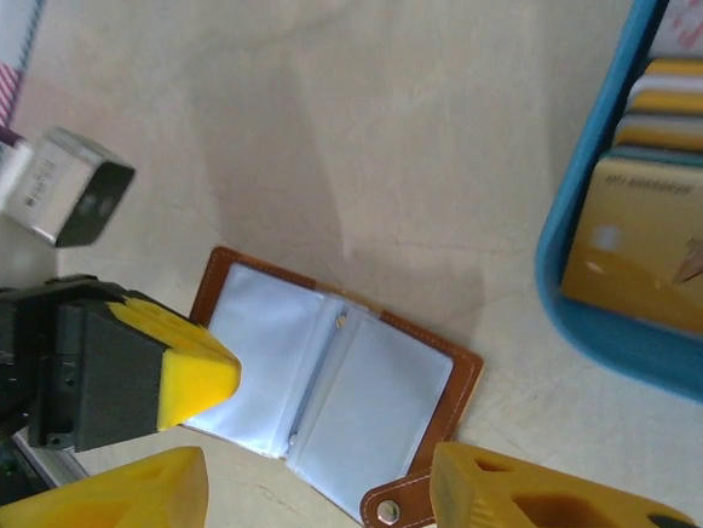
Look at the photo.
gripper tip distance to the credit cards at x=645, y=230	15.2 centimeters
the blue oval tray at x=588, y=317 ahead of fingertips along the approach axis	9.4 centimeters
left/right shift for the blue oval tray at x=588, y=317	right 10.7 centimeters
